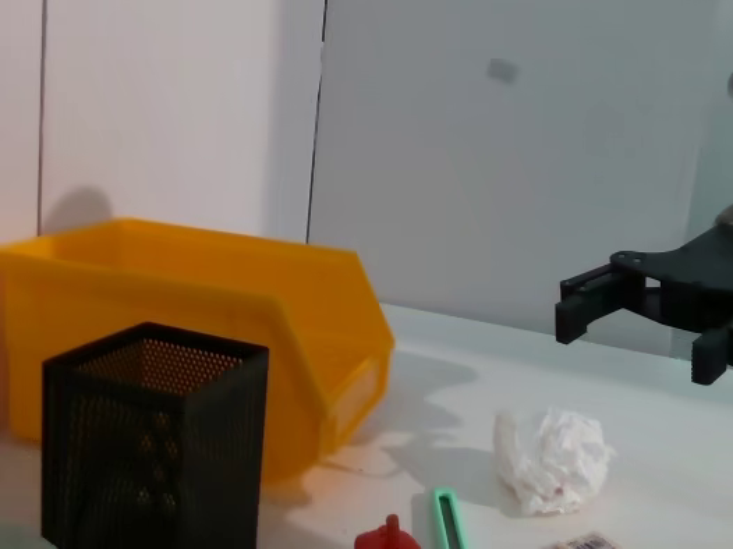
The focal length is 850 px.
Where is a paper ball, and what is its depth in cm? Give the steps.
Location: (553, 457)
Edges: (495, 464), (611, 457)
Size in pixels = sqrt((611 - 495)**2 + (464 - 457)**2) = 116 px
Real size ~ 7.1 cm
Depth = focal length * real size / size in pixels = 850 * 7.1 / 116 = 52.0 cm
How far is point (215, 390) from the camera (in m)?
0.369
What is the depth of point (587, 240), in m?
0.893
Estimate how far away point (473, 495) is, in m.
0.524
